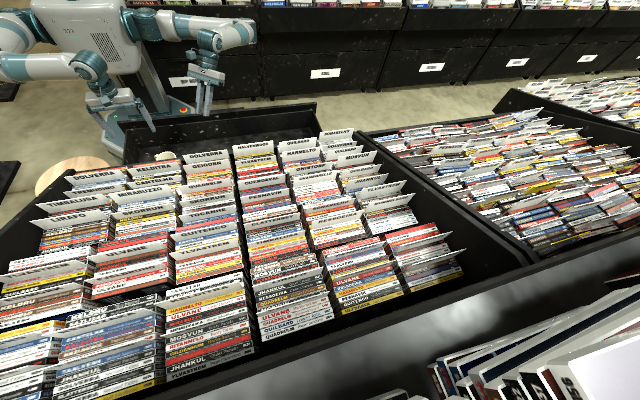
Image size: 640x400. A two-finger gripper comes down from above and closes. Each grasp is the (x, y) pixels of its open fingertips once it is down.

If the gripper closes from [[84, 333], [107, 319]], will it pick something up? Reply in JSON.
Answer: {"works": false, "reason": "too_narrow"}

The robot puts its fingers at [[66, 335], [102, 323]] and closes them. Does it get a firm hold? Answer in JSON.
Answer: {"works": false, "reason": "too_narrow"}

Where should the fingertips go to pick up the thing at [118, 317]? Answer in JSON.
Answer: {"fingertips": [[94, 337], [96, 316]]}

